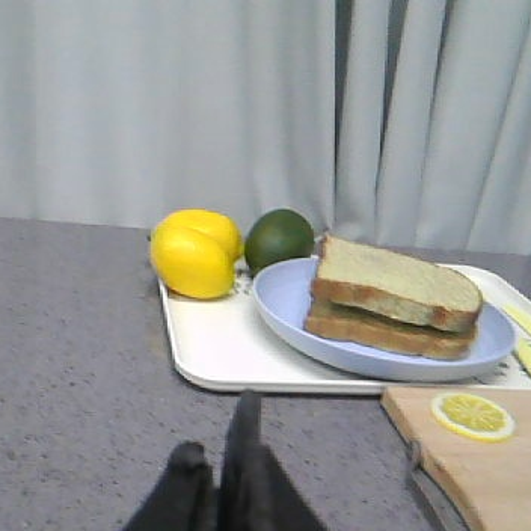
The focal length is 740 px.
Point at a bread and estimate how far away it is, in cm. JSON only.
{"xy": [402, 287], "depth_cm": 60.8}
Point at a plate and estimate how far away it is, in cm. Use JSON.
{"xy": [281, 287], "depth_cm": 67.9}
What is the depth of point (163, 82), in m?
0.780
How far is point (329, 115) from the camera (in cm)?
80.6
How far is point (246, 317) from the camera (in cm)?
66.1
